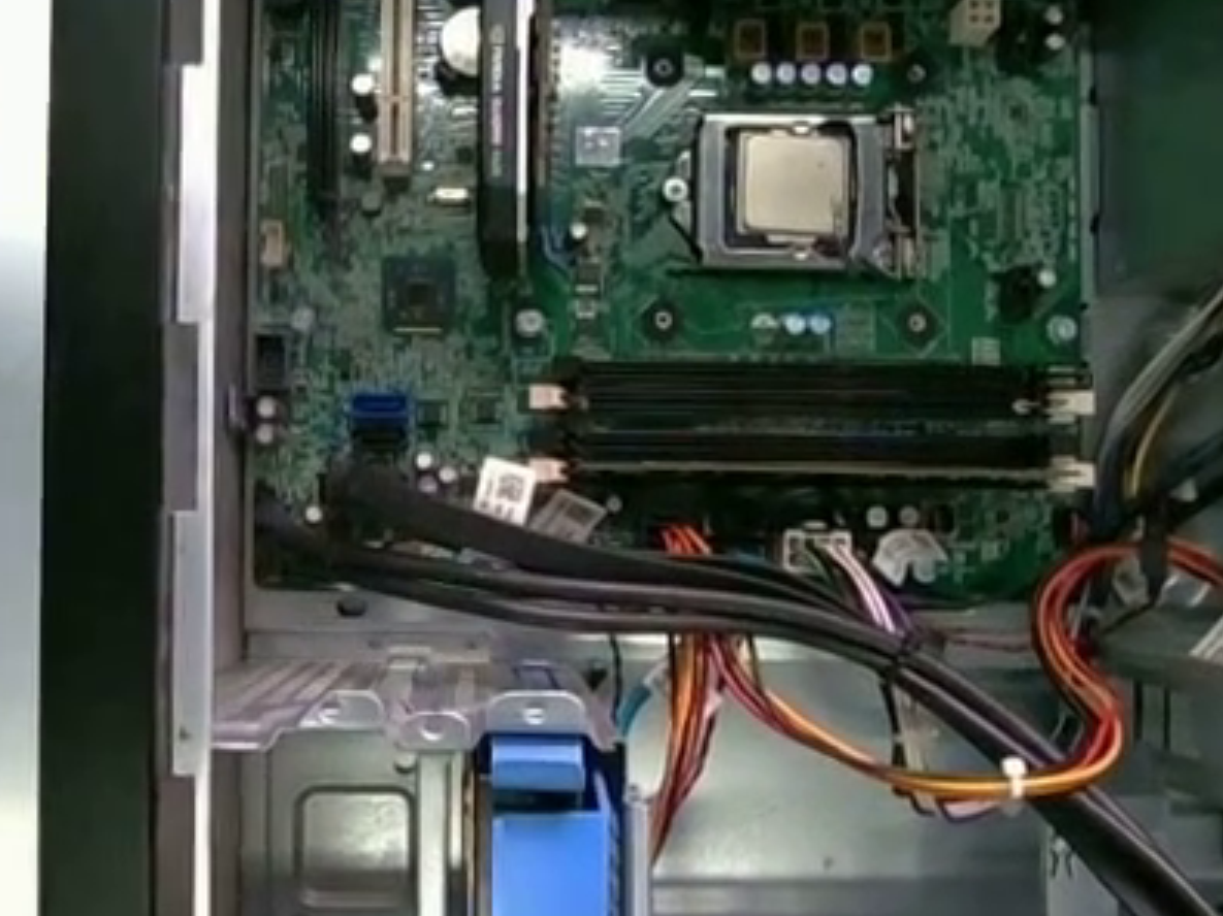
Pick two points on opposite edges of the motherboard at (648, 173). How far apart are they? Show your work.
Physical size ≈ 24.3 cm
Edge pixels: (259, 162), (1079, 187)
Apparent size = √((1079 - 259)² + (187 - 162)²) = 820 px
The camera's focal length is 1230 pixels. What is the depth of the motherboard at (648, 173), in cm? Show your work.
Distance from the camera = focal length · physical size / apparent size = 1230 · 24.3 / 820 = 36.5 cm
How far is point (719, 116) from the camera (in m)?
0.355
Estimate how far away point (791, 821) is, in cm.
37.2
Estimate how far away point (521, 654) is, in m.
0.349
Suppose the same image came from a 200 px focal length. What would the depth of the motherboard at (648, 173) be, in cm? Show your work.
Distance from the camera = focal length · physical size / apparent size = 200 · 24.3 / 820 = 5.9 cm
